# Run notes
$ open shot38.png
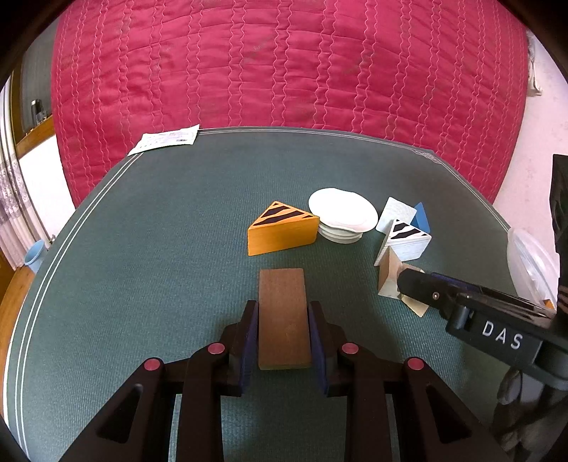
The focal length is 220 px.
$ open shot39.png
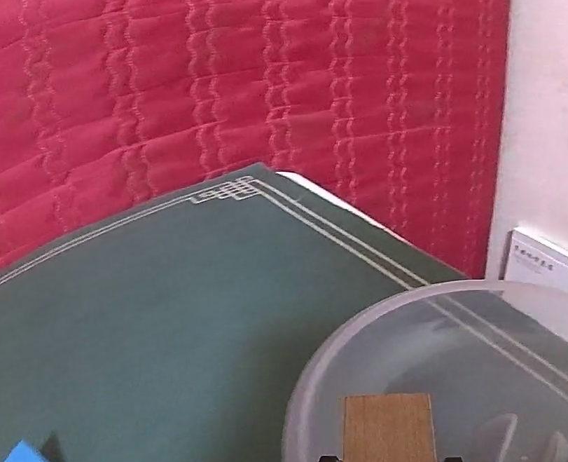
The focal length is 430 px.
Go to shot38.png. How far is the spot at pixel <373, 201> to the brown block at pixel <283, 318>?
About 20.3 centimetres
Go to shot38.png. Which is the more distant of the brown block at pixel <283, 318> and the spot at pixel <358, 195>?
The spot at pixel <358, 195>
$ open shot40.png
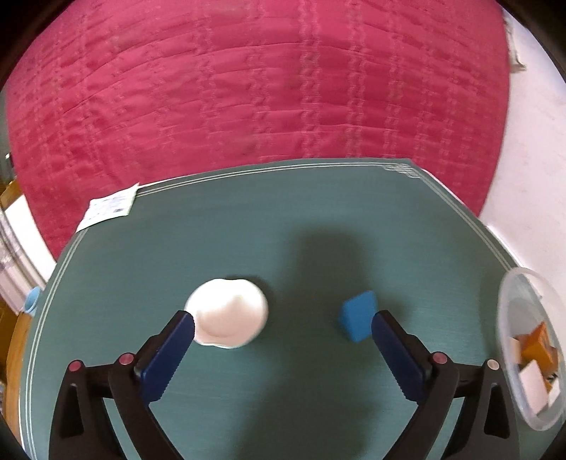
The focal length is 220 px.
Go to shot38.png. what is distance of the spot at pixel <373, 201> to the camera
About 25.2 centimetres
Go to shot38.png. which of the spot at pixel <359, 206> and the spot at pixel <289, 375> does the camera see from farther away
The spot at pixel <359, 206>
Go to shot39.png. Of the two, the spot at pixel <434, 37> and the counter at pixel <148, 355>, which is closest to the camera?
The counter at pixel <148, 355>
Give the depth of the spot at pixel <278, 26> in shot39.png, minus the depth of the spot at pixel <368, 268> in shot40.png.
33.7 centimetres
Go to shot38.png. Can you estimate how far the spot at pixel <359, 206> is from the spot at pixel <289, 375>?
About 16.0 centimetres
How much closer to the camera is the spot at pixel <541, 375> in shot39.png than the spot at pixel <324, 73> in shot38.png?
16.5 centimetres
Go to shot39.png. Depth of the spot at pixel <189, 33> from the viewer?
About 49.9 centimetres
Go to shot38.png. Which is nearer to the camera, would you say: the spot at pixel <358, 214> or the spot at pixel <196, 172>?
The spot at pixel <358, 214>
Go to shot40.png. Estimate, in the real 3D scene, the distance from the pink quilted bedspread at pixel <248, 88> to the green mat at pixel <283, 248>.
About 32.8 centimetres
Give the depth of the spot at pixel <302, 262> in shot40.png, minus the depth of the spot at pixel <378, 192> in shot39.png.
-48.8 centimetres
